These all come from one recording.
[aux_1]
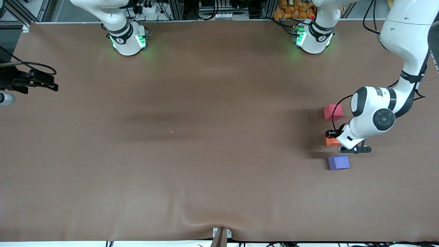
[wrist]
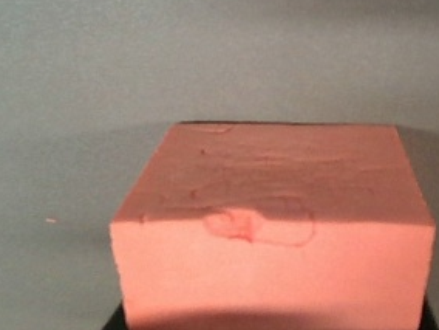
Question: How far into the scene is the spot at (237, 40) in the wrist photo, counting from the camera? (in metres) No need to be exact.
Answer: Somewhere near 0.16 m.

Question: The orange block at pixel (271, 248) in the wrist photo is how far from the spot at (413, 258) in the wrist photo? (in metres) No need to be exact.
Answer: That's roughly 0.03 m.

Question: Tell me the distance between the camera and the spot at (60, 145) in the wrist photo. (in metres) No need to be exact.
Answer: Close to 0.18 m.

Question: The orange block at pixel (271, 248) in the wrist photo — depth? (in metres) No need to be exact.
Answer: Depth: 0.12 m.

